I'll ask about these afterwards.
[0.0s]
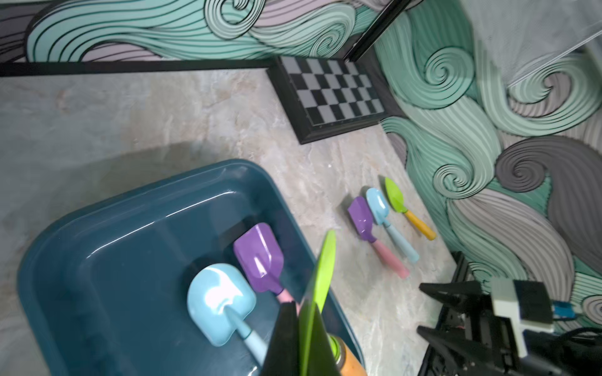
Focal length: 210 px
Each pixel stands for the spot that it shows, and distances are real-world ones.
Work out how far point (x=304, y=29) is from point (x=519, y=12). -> 453 millimetres
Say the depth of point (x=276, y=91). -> 462 millimetres
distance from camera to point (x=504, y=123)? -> 549 millimetres
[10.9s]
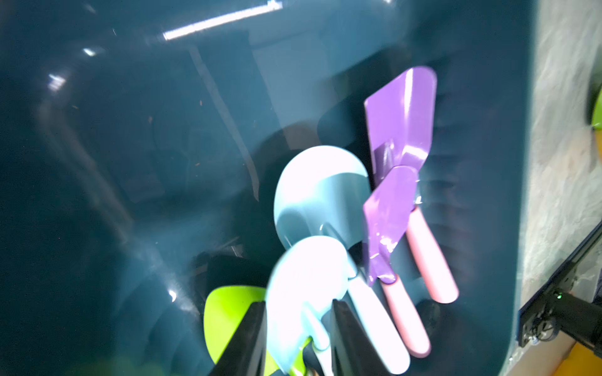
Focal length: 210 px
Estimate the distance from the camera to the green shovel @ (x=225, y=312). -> 121 millimetres
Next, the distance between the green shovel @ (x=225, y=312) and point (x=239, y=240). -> 39 millimetres
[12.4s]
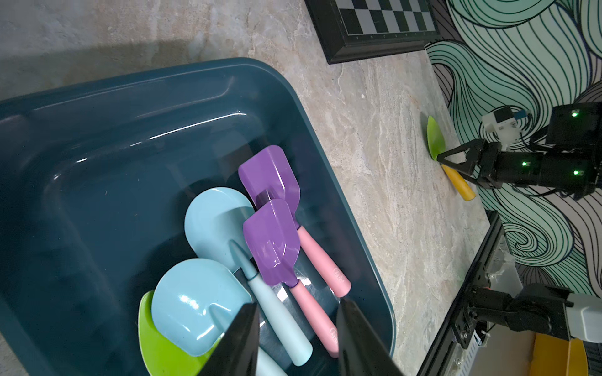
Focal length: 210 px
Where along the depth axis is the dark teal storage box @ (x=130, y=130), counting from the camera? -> 193 millimetres
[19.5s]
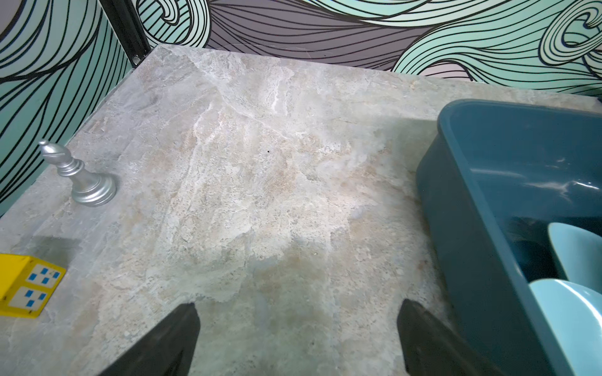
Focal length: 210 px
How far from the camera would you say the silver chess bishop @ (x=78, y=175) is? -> 162 millimetres
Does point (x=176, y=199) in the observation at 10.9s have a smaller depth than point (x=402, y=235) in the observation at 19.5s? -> yes
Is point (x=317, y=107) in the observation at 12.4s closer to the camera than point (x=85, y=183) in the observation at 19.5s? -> no
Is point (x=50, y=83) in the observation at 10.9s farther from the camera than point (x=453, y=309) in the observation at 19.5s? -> no
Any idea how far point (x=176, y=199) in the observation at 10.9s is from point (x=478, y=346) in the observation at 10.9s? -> 298 millimetres
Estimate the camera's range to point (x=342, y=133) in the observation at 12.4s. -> 341 millimetres
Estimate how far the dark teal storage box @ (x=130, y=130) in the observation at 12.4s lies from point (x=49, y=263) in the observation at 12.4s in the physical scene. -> 112 millimetres
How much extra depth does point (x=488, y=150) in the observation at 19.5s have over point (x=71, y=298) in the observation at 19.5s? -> 77 millimetres
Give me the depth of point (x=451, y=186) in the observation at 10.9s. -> 172 millimetres
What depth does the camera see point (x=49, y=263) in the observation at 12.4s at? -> 154 millimetres
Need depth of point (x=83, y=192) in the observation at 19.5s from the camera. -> 169 millimetres
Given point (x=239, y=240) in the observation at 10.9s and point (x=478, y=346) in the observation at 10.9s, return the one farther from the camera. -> point (x=478, y=346) in the observation at 10.9s
